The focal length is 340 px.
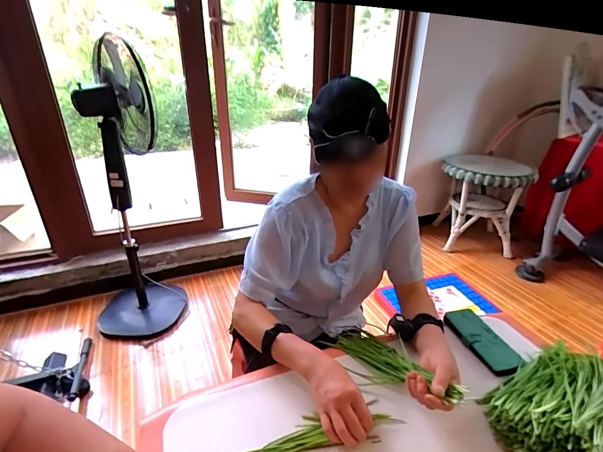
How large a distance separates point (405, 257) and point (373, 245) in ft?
0.305

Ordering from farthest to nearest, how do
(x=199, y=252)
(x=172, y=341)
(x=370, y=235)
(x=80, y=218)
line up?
(x=199, y=252) > (x=80, y=218) > (x=172, y=341) > (x=370, y=235)

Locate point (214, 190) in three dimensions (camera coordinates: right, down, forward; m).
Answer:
(-0.544, -0.220, 2.146)

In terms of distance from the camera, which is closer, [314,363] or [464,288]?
[314,363]

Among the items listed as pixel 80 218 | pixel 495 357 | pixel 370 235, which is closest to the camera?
pixel 495 357

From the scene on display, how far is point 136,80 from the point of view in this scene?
1.292 metres

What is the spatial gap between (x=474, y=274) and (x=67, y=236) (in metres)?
2.658

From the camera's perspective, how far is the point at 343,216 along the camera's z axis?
2.578 ft

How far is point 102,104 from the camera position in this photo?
1.395 m

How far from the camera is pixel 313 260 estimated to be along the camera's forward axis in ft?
2.522

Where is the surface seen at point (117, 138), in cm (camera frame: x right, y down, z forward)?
(-78.1, -37.2, 145.9)

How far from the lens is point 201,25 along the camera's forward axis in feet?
4.794

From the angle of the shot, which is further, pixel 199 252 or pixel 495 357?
pixel 199 252

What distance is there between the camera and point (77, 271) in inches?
74.02

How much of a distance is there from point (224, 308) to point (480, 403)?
151.8 cm

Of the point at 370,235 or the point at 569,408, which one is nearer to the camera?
the point at 569,408

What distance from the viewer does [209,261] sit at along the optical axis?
6.938 feet

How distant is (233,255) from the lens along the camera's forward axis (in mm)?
2114

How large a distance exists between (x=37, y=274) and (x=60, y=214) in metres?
0.367

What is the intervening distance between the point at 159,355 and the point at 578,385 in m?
1.551

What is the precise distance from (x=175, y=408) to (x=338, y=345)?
0.319 metres

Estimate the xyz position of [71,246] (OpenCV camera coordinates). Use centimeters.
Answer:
(-125.4, 10.9, 186.7)

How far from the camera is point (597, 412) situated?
1.608 ft
